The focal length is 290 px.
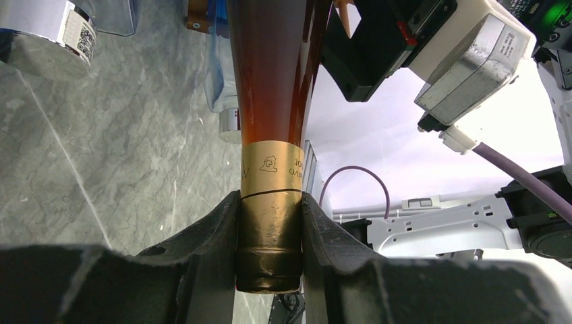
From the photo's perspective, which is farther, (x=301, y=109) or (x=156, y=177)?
(x=156, y=177)

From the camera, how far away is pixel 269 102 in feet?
0.43

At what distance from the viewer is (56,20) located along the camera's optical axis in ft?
0.36

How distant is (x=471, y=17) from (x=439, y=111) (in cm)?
5.1

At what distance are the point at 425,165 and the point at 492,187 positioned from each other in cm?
18.7

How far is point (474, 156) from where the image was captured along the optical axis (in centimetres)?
67.2

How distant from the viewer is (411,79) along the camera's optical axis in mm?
568

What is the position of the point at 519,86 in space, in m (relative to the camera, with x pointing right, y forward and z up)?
(0.433, 0.534, 0.144)

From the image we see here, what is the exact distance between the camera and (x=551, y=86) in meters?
0.25

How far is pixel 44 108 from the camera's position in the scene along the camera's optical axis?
180 millimetres

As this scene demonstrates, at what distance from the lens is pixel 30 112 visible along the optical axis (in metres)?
0.17

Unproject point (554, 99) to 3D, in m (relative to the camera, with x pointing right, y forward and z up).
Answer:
(0.241, 0.258, 0.057)

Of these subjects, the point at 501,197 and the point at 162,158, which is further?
the point at 501,197

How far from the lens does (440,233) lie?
431mm

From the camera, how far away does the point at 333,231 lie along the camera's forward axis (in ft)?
0.30

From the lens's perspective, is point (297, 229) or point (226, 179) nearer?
point (297, 229)

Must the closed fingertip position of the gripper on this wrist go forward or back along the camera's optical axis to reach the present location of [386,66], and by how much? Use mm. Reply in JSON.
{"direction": "forward", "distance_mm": 48}

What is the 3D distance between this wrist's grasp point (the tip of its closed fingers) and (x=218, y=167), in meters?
0.22

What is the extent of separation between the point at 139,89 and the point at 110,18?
0.12 m

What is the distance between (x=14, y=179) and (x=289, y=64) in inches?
6.53

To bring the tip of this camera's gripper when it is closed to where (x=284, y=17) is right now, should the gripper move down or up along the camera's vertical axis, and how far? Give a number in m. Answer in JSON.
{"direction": "up", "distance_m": 0.084}

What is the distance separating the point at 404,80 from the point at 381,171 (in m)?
0.26

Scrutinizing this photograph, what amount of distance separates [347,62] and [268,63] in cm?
10.2

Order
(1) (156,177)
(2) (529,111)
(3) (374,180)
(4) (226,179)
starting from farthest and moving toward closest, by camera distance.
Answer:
(3) (374,180), (2) (529,111), (4) (226,179), (1) (156,177)

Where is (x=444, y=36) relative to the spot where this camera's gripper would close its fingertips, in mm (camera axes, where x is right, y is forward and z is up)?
(98, 17, 91)

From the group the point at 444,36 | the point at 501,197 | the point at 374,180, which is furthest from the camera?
the point at 374,180

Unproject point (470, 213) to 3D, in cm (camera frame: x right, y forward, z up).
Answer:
(26.4, 41.1, -7.1)
